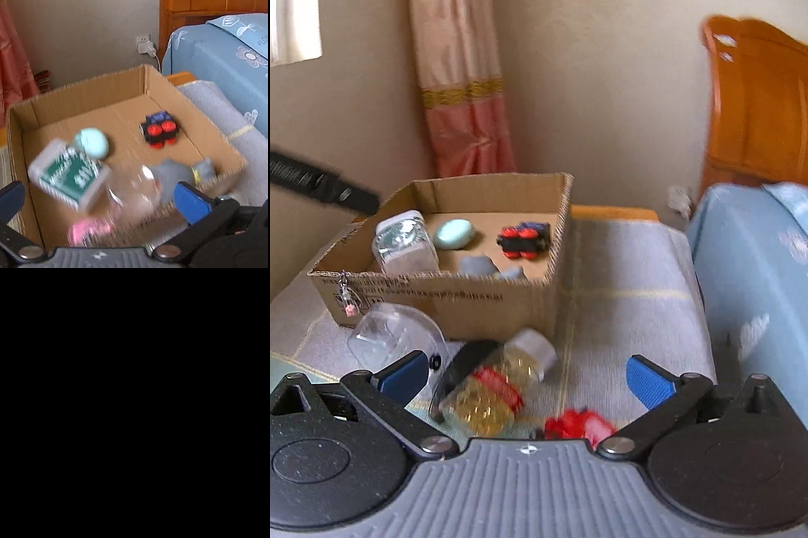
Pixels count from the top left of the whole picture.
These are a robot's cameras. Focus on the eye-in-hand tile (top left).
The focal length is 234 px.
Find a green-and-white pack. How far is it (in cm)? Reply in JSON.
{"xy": [69, 176], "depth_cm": 25.9}
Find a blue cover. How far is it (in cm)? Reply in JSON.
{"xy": [259, 81], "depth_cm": 64.7}
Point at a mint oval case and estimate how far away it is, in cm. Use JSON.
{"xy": [91, 142], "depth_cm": 32.7}
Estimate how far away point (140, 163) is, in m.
0.319
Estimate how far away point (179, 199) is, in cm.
12.4
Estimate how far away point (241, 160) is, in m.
0.229
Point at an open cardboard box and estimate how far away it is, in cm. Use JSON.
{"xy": [90, 93], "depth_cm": 39.1}
